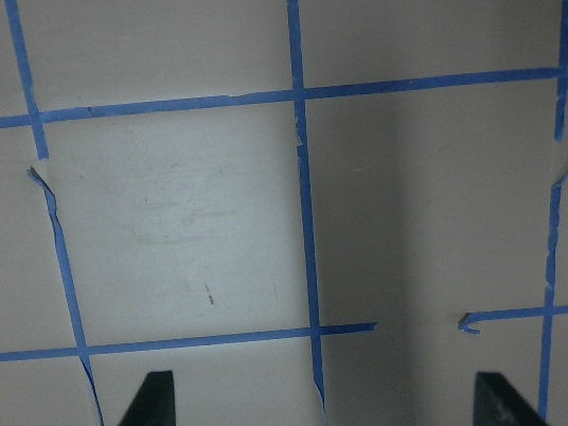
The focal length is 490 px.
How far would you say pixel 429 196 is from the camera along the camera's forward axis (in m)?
0.473

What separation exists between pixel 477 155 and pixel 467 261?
0.107 meters

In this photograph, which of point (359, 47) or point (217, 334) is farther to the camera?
point (217, 334)

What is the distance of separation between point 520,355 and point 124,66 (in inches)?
19.33

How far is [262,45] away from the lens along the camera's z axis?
1.423 ft

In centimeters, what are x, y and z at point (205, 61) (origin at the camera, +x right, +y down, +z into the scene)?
(-7.0, -13.5, 43.6)

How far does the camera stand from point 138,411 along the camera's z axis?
12.2 centimetres

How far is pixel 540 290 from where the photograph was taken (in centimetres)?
50.3

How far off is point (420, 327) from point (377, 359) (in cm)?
5.6

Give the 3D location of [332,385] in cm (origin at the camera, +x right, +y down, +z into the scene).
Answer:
(5.1, 18.4, 52.7)

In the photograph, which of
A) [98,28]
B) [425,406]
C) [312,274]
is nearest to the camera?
[98,28]

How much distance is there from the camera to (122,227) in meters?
0.475

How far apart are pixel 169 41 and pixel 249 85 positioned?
0.261 feet

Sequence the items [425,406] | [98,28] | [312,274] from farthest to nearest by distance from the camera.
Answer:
1. [425,406]
2. [312,274]
3. [98,28]

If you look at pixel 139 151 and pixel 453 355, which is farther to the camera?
pixel 453 355

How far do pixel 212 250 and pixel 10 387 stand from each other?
10.45 inches

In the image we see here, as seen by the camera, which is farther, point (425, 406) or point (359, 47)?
point (425, 406)

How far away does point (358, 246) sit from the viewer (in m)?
0.486

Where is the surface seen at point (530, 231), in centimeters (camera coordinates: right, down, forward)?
(24.3, 1.8, 48.5)

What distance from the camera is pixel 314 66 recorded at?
0.440 m

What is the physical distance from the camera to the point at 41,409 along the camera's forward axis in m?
0.526

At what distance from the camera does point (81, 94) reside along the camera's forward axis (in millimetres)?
441

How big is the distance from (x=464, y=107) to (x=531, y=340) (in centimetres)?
25.8
